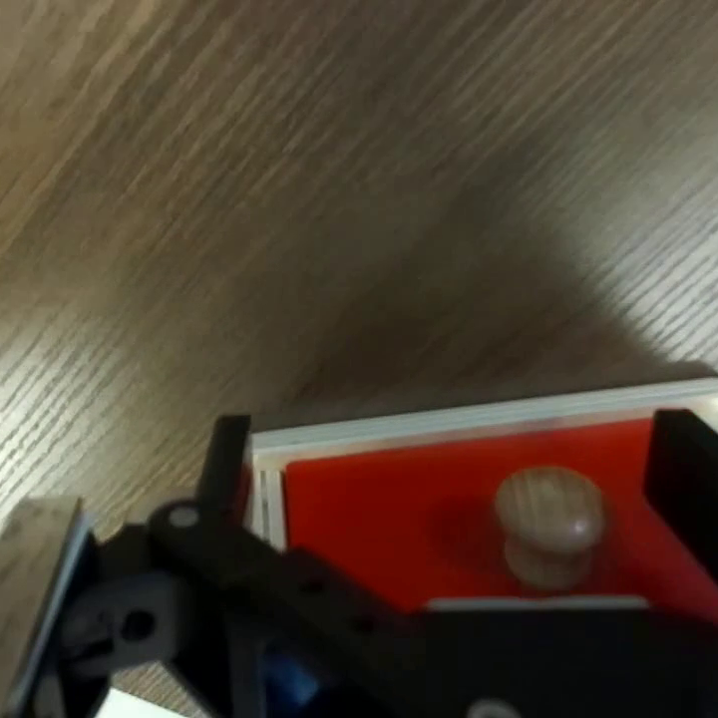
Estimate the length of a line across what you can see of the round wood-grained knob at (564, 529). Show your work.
True size ≈ 2.2 cm
Endpoints: (500, 529), (604, 529)
Size in the image = 604 − 500 = 104 px
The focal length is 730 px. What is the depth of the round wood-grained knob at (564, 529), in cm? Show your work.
Depth = focal length × true size ÷ size in the image = 730 × 2.2 ÷ 104 = 15.4 cm
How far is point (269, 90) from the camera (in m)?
0.160
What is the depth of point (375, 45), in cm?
15.6
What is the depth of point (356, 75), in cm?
15.9
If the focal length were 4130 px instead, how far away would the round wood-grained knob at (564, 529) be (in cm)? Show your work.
Depth = focal length × true size ÷ size in the image = 4130 × 2.2 ÷ 104 = 87.4 cm
